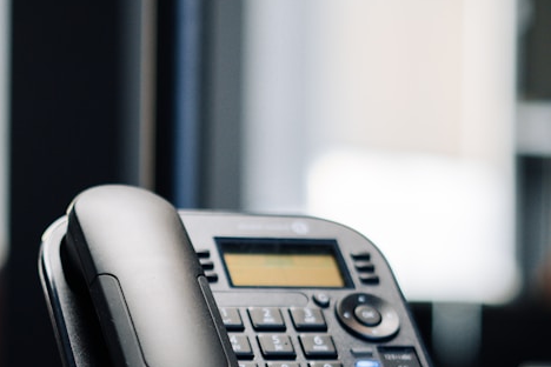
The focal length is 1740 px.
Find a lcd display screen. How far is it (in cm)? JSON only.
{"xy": [281, 264], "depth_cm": 80.5}
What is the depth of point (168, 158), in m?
1.026
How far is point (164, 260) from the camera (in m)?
0.754
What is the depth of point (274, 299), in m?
0.788
